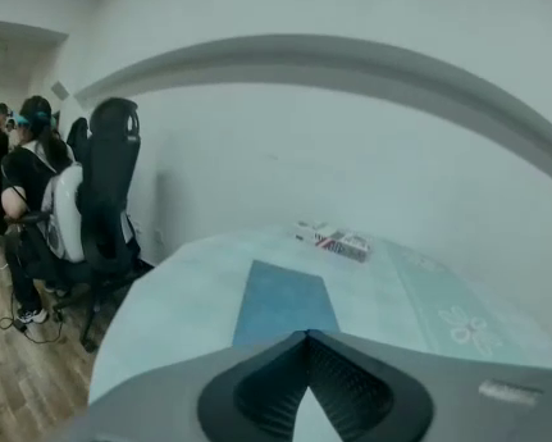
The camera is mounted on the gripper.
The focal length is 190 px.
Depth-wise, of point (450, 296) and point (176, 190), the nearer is point (450, 296).
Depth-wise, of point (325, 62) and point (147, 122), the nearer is point (325, 62).
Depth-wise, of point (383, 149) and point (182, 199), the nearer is point (383, 149).
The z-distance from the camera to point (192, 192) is 109.3 centimeters.
